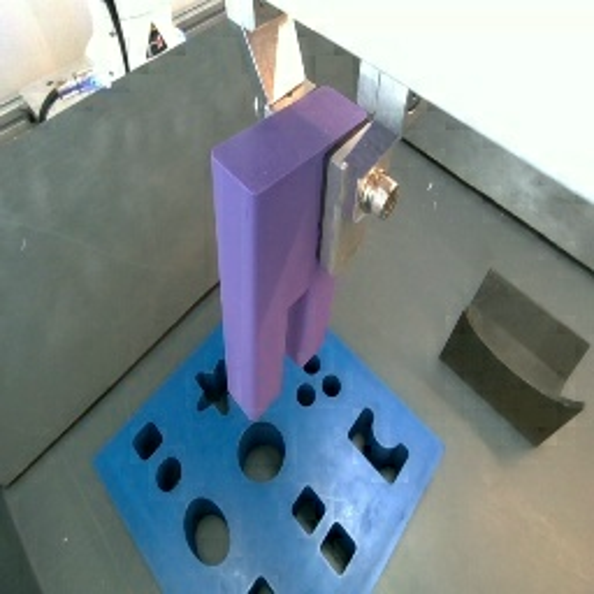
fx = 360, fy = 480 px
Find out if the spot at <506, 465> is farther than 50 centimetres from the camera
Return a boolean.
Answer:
False
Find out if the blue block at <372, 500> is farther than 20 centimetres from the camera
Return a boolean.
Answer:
True
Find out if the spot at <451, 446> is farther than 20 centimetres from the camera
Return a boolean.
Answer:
True
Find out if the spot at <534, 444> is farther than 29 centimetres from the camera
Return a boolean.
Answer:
True
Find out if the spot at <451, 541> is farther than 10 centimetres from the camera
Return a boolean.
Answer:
True
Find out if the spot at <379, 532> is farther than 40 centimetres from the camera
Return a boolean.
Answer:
False
